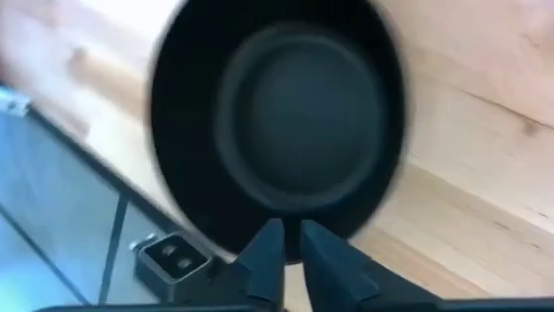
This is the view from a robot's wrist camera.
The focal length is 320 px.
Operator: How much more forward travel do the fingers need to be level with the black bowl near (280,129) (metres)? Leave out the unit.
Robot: 0.14
